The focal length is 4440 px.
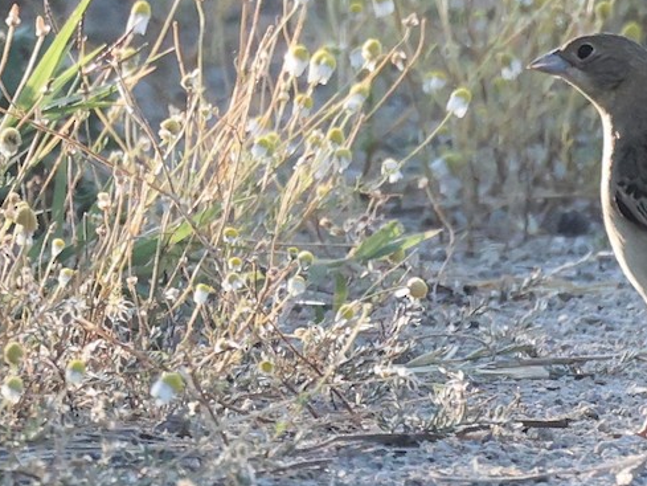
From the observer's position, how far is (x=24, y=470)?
27.6 feet

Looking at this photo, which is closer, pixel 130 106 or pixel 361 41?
pixel 130 106

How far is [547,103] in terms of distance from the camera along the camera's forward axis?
42.7ft

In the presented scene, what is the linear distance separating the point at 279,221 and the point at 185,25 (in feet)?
18.4

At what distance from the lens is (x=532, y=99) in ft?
42.5

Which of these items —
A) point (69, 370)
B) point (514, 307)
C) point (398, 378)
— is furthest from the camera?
point (514, 307)

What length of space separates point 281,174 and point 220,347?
144 inches

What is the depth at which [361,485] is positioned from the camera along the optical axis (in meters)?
9.14

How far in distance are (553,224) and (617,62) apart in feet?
5.76

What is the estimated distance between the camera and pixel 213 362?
9.52 meters

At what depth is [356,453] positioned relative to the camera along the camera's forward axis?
9554mm

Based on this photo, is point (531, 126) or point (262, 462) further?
point (531, 126)

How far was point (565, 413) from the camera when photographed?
10.3m

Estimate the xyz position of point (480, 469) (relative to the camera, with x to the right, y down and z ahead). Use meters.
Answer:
(0.33, 0.47, 9.29)

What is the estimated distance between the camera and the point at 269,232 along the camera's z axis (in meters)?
11.1

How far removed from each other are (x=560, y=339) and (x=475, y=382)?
2.85ft

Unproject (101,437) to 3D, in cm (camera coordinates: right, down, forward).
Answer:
(-46, 40, 917)

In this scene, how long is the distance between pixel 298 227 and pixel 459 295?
1.46 m

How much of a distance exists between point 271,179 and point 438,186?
7.43 feet

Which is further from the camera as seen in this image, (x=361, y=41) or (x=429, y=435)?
(x=361, y=41)

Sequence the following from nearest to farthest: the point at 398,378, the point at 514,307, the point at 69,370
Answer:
the point at 69,370, the point at 398,378, the point at 514,307

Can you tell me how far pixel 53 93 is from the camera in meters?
10.8

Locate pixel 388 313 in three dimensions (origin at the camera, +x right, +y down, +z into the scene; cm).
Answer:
(17, 19, 1173)
